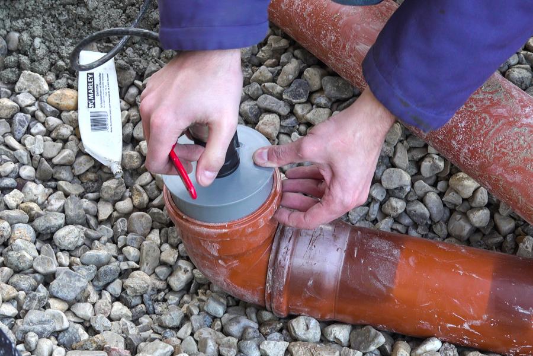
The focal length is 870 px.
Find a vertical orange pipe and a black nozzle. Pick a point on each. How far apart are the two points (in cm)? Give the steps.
Vertical orange pipe: at (232, 246), depth ≈ 95.9 cm
Black nozzle: at (229, 156), depth ≈ 90.1 cm
Offset in the image plane ≈ 9.7 cm
Depth offset = 95.9 - 90.1 = 5.8 cm
Total distance = √(offset in the image plane² + depth offset²) = √(9.7² + 5.8²) = 11.3 cm
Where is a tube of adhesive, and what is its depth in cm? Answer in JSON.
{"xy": [100, 112], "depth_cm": 124.6}
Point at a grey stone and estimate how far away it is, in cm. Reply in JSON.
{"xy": [67, 285], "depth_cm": 102.8}
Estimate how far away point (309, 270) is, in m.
1.006
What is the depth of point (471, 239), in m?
1.166
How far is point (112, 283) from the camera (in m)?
1.078
